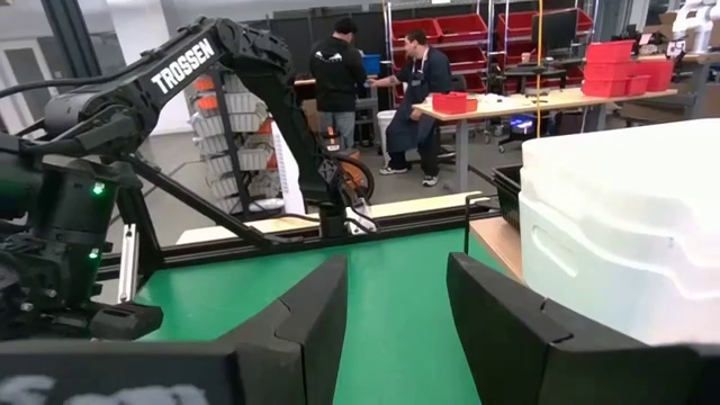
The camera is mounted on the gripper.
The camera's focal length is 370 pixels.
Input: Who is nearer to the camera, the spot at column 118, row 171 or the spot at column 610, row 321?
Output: The spot at column 610, row 321
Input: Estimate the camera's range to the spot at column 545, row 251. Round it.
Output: 0.28 m
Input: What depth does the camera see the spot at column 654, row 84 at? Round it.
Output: 2.45 m
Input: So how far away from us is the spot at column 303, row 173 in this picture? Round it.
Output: 0.65 m
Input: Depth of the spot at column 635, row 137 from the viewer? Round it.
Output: 0.29 m
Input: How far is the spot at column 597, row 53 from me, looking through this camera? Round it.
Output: 2.45 m
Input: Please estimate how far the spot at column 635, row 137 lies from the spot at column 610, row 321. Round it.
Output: 0.16 m
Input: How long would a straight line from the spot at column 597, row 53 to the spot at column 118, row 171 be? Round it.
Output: 2.97 m
